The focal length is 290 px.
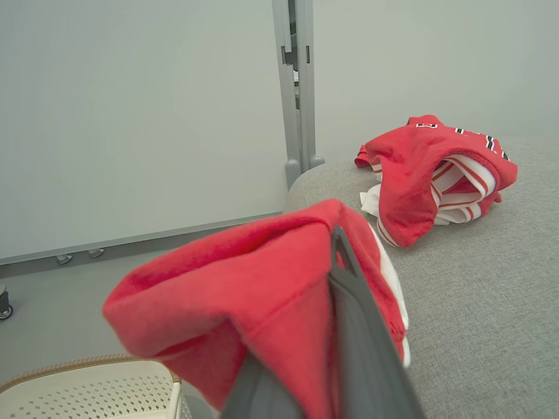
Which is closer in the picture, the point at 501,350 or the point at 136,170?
the point at 501,350

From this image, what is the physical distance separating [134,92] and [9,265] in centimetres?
67.6

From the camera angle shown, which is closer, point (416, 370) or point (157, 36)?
point (416, 370)

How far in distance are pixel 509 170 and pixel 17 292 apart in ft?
3.570

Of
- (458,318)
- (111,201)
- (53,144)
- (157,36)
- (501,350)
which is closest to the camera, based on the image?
(501,350)

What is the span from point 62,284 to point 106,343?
278 millimetres

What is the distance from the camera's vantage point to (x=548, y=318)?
0.190 m

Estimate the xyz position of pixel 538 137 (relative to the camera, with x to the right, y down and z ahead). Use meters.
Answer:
(0.450, -0.127, 0.441)

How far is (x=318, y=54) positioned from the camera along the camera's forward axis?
0.635 meters

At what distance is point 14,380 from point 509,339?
0.615m

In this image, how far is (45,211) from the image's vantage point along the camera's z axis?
74.4 centimetres

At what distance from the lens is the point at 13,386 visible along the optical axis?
426mm

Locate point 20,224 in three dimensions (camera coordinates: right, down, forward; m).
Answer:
(-0.638, 0.038, 0.753)

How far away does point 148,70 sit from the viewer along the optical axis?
0.611m

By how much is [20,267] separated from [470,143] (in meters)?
1.152

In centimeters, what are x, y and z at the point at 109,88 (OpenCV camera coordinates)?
(-35.0, -25.0, 62.0)

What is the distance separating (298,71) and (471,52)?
45.4 cm

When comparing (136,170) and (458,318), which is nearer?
(458,318)

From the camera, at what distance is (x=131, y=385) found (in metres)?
0.462

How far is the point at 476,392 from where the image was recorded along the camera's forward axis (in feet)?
0.555

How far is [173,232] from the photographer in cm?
83.1

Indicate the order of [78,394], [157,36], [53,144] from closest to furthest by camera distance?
[78,394] < [157,36] < [53,144]

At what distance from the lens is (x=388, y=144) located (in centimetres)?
30.3
